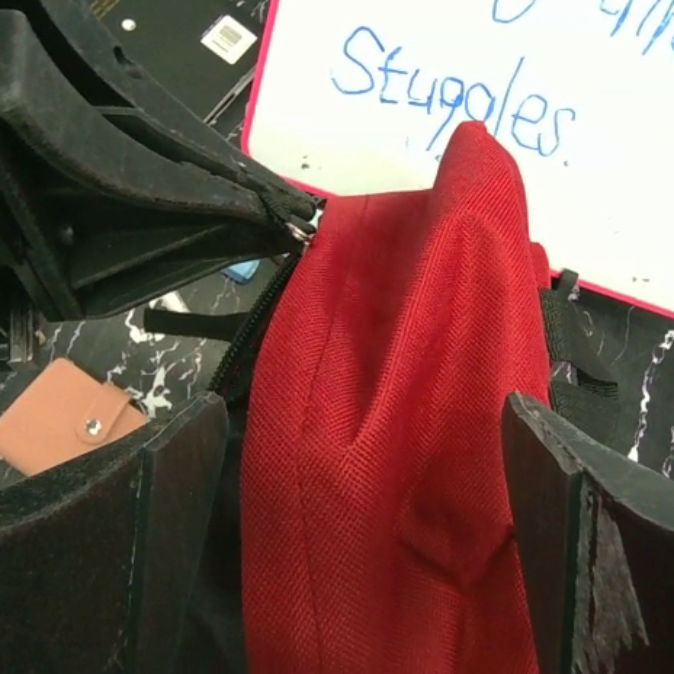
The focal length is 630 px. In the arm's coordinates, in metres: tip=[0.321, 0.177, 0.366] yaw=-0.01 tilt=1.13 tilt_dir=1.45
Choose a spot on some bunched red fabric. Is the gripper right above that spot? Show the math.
Bunched red fabric: pixel (401, 413)
Where the gripper would land: (360, 406)
Error right in the picture ≈ 0.008 m
Error up in the picture ≈ -0.002 m
Picture right, in the arm's axes = (cos(yaw), sin(yaw)) = (cos(-0.01), sin(-0.01)) = (1.000, -0.010)
Picture up, in the arm's axes = (-sin(yaw), cos(yaw)) = (0.010, 1.000)
Move = error right × picture right + error up × picture up = 0.008 × (1.000, -0.010) + (-0.002) × (0.010, 1.000) = (0.008, -0.002) m
Target = tip + move = (0.321, 0.177) + (0.008, -0.002) = (0.329, 0.175) m
Length of the move = √(0.008² + (-0.002)²) = 0.008 m
Lined up (within 0.02 m)? 0.008 < 0.02, so yes
